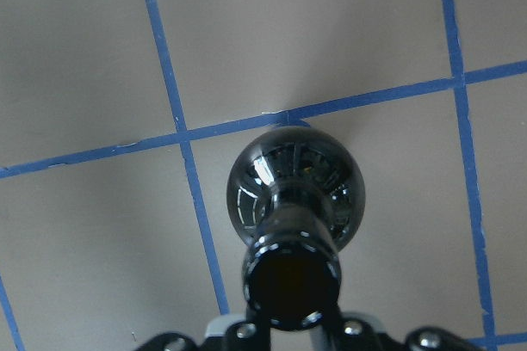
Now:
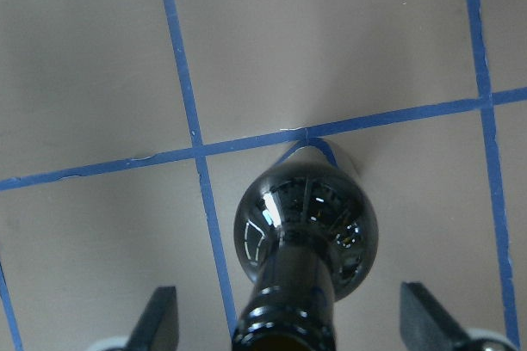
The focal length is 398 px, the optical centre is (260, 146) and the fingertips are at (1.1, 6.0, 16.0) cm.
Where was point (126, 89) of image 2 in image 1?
[108, 77]
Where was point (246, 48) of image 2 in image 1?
[226, 34]
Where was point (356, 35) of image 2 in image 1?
[334, 19]
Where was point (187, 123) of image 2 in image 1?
[170, 109]
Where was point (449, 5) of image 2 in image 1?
out of view
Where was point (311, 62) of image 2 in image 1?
[290, 46]
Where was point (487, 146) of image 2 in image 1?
[461, 124]
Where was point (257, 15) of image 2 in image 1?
[237, 0]
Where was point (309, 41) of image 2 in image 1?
[288, 26]
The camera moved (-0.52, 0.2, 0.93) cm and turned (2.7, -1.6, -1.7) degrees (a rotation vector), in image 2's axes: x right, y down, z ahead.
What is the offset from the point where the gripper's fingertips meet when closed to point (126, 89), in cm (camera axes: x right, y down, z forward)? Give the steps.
In image 1: (108, 77)
Lens distortion: small
Corrected for the turn = (108, 77) rotated by (-2.7, 1.6, 1.7) degrees = (123, 93)
Disparity in y = 93 - 89 = 4 px, too small to triangulate
Estimated depth ~ 36.5 cm
Right of the camera = (x - centre x) * depth / focal length = (126 - 260) * 36.5 / 398 = -12.3 cm
Down from the camera = (y - centre y) * depth / focal length = (89 - 146) * 36.5 / 398 = -5.2 cm
Offset = (right, down, depth) - fingertips = (-12.3, -5.2, 36.5) - (1.1, 6.0, 16.0) = (-13.4, -11.2, 20.5) cm
Is that point where the fingertips would close? no
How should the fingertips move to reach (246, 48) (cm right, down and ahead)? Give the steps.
In image 1: (226, 34)
Lens distortion: small
Corrected for the turn = (226, 34) rotated by (-2.7, 1.6, 1.7) degrees = (241, 53)
Disparity in x = 241 - 246 = -5 px, too small to triangulate
Estimated depth ~ 34.1 cm
Right of the camera = (x - centre x) * depth / focal length = (246 - 260) * 34.1 / 398 = -1.2 cm
Down from the camera = (y - centre y) * depth / focal length = (48 - 146) * 34.1 / 398 = -8.4 cm
Offset = (right, down, depth) - fingertips = (-1.2, -8.4, 34.1) - (1.1, 6.0, 16.0) = (-2.3, -14.4, 18.1) cm
Is that point where the fingertips would close? no
